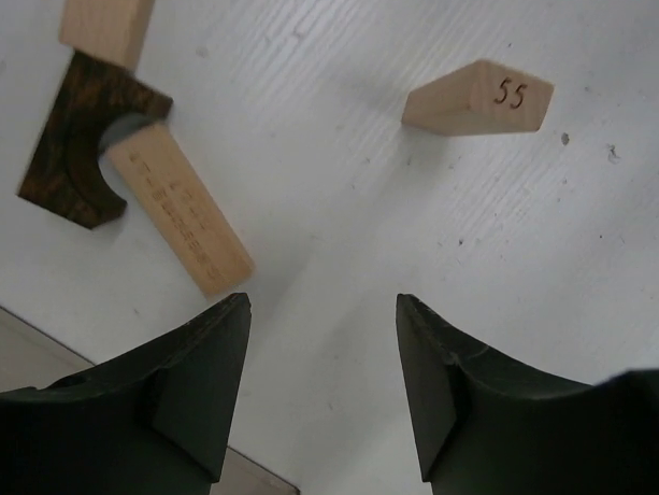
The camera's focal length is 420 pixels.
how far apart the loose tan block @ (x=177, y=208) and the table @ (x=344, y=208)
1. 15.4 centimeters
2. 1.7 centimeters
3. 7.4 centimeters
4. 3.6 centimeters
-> 3
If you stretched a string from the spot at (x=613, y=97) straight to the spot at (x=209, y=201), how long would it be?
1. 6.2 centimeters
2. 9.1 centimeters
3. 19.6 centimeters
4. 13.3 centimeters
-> 3
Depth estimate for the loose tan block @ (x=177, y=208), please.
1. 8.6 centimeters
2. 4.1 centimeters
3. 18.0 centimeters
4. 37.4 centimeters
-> 3
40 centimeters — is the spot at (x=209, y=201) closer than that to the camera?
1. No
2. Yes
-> 2
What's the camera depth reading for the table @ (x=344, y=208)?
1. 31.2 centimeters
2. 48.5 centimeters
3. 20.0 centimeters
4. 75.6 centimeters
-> 3
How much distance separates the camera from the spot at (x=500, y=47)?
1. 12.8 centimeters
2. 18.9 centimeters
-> 2
